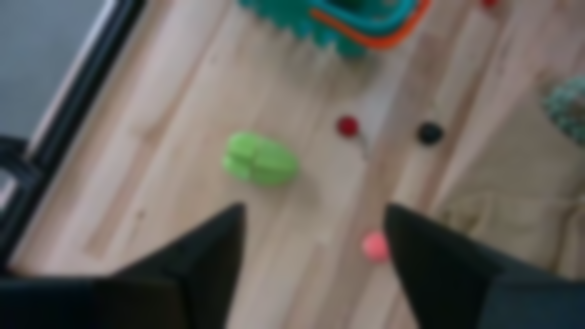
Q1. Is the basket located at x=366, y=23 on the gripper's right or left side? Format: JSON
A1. {"result": "right"}

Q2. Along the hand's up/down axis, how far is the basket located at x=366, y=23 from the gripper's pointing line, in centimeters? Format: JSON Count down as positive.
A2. {"down_cm": -8.7}

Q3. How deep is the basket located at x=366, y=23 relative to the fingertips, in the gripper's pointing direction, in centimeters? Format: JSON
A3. {"result_cm": 20.1}

